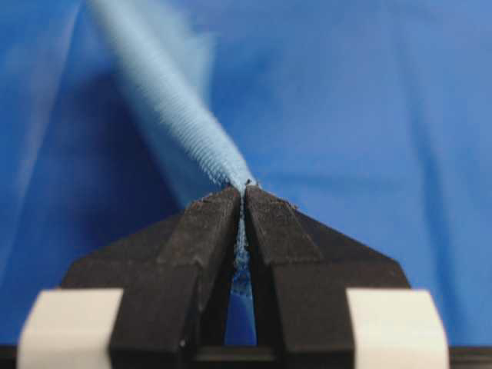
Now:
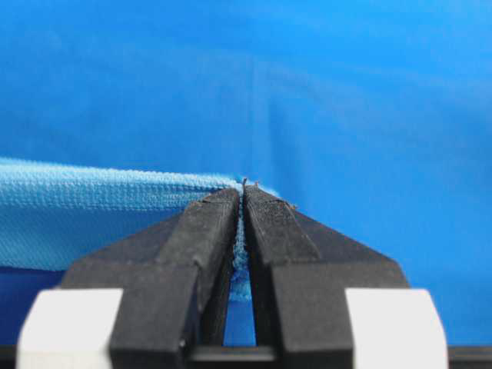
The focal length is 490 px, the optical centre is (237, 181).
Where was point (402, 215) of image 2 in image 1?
out of view
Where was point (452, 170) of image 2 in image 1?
out of view
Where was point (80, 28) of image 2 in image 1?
out of view
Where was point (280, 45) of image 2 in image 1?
out of view
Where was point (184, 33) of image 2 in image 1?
out of view
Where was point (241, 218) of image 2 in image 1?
moved
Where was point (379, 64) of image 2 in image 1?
out of view
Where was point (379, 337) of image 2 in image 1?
on the gripper
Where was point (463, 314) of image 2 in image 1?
out of view
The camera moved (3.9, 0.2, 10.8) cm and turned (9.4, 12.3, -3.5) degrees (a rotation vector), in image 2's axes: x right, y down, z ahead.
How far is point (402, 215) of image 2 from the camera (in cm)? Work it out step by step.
Same point in image 1: out of view, so can't triangulate
Depth by eye ≈ 27.8 cm
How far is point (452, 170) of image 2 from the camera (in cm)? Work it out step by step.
Same point in image 1: out of view, so can't triangulate
Depth by eye ≈ 30.8 cm
